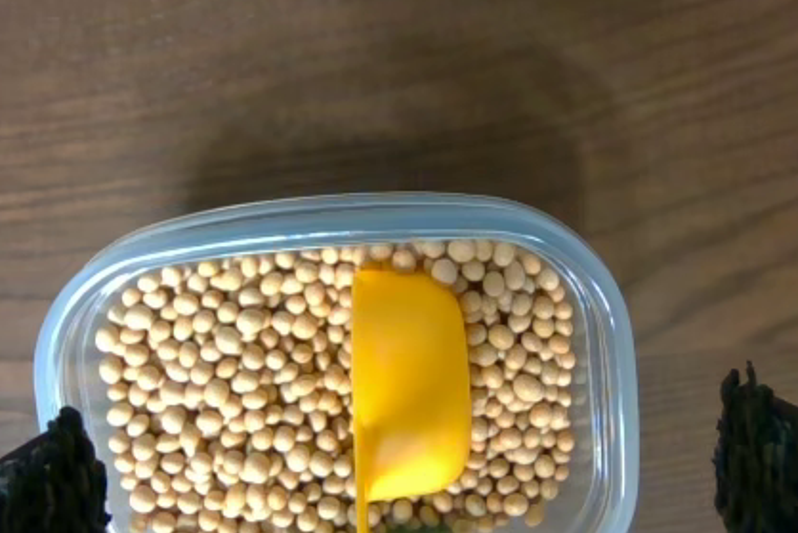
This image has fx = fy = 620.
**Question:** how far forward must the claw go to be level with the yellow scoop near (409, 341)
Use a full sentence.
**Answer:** In the pointing direction, the distance still to close between the jaws and the yellow scoop near (409, 341) is 6.8cm.

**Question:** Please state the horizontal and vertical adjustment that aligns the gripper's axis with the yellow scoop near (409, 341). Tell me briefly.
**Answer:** It's 0.5cm to the right and 2.3cm down.

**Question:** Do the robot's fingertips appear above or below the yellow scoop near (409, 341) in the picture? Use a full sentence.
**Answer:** The robot's fingertips appear below the yellow scoop near (409, 341) in the picture.

